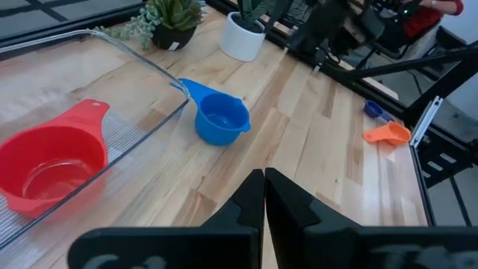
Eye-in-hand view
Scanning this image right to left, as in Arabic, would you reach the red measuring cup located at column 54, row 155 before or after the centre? After.
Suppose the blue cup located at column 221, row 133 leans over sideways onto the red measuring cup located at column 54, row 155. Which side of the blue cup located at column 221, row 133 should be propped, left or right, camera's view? Left.
